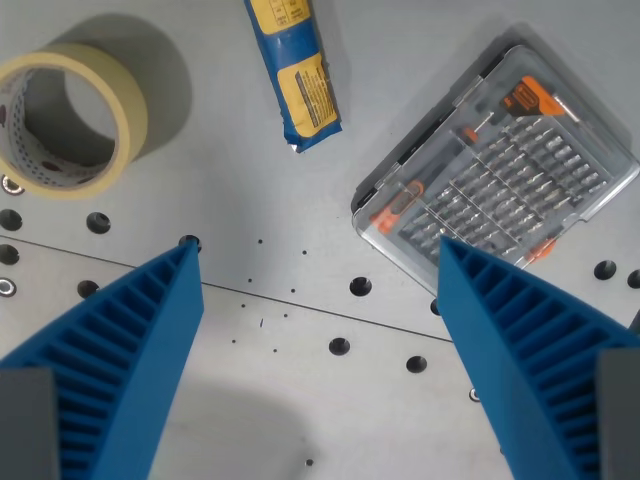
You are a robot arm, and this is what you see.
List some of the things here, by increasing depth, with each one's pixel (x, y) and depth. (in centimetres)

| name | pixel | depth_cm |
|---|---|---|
| blue yellow snack bar | [286, 38] | 38.4 |
| masking tape roll | [23, 159] | 41.1 |
| clear screwdriver bit case | [519, 158] | 43.0 |

